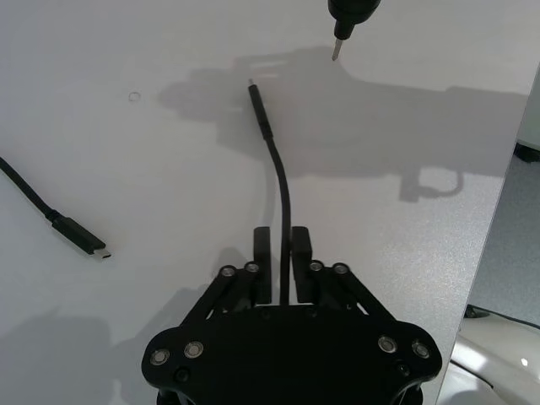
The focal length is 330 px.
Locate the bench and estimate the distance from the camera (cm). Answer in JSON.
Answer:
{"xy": [126, 170], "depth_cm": 19.5}

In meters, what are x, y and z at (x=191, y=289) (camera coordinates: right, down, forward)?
(-0.041, 0.046, 0.175)

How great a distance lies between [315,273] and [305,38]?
0.557 feet

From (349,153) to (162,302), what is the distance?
137mm

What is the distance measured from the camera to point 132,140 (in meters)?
0.20

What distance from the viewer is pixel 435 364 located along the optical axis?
96 mm

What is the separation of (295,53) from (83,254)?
18.3 cm

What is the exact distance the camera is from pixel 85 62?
219mm

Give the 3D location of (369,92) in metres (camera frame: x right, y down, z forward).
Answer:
(0.066, -0.074, 0.219)

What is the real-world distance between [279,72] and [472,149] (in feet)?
0.44

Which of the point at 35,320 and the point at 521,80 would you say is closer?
the point at 35,320

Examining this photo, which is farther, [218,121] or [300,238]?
[218,121]

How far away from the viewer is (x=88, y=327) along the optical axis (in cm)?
16.8

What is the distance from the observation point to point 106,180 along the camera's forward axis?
7.59 inches

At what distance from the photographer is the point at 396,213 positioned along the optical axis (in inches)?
7.59

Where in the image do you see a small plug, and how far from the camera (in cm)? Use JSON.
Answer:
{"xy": [259, 109], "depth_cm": 20.5}

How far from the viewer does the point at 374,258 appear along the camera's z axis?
0.18m

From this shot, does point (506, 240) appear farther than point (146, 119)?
Yes

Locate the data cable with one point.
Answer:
(283, 181)

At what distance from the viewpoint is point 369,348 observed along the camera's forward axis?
99 millimetres
